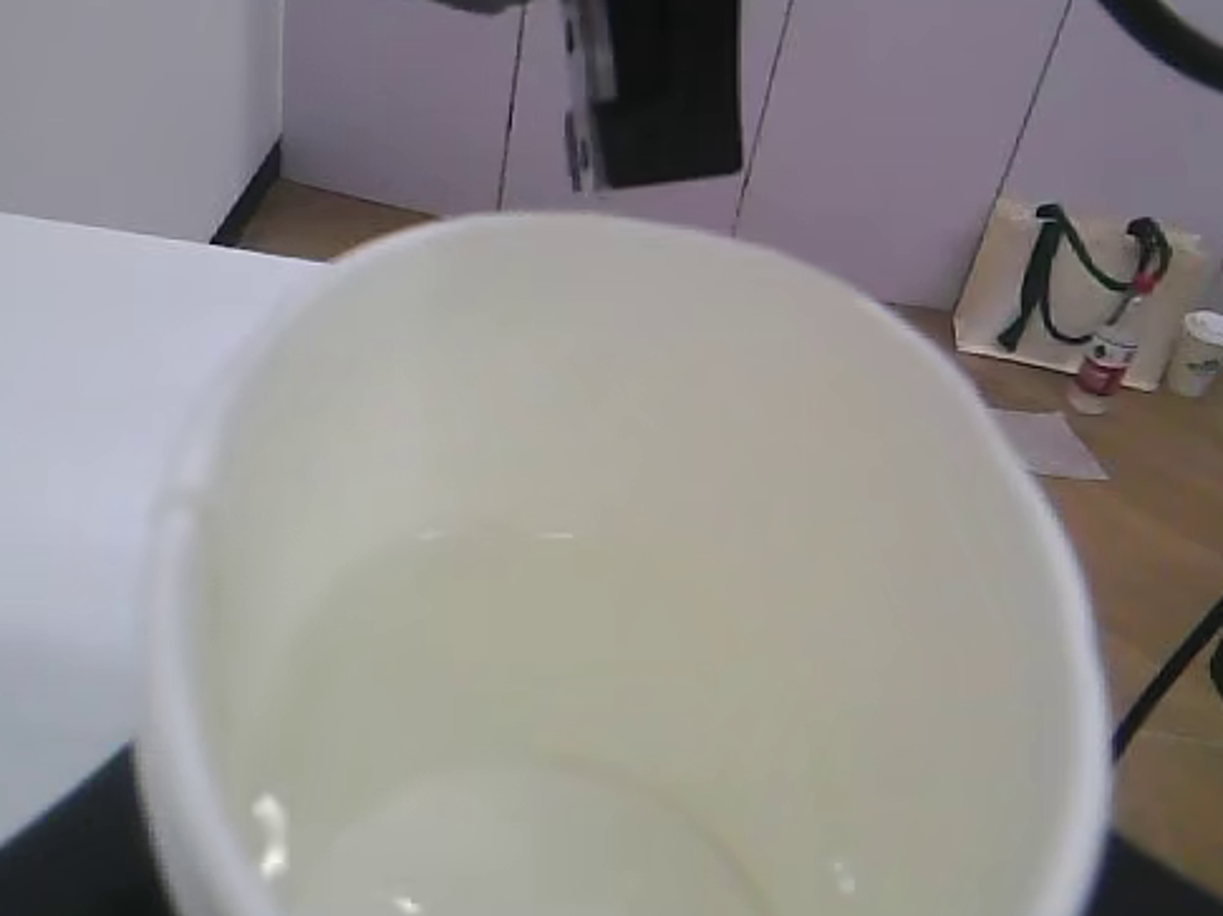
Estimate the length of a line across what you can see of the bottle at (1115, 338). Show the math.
True size ≈ 23.9 cm
Opposite edges: (1082, 412), (1145, 274)
Size in the image = √((1145 - 1082)² + (412 - 274)²) = 152 px
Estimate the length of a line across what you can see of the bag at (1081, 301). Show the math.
True size ≈ 24.2 cm
Opposite edges: (1067, 371), (1099, 223)
Size in the image = √((1099 - 1067)² + (371 - 223)²) = 151 px
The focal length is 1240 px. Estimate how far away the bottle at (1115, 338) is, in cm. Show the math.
Depth = focal length · true size / size in the image = 1240 · 23.9 / 152 = 195.0 cm
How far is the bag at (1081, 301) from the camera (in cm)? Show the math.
Depth = focal length · true size / size in the image = 1240 · 24.2 / 151 = 198.7 cm
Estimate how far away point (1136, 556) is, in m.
1.663
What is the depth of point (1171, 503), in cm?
178.3
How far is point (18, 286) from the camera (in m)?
0.443
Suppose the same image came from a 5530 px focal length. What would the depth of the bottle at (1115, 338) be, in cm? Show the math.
Depth = focal length · true size / size in the image = 5530 · 23.9 / 152 = 869.5 cm
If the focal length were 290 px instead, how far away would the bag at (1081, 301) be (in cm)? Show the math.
Depth = focal length · true size / size in the image = 290 · 24.2 / 151 = 46.5 cm
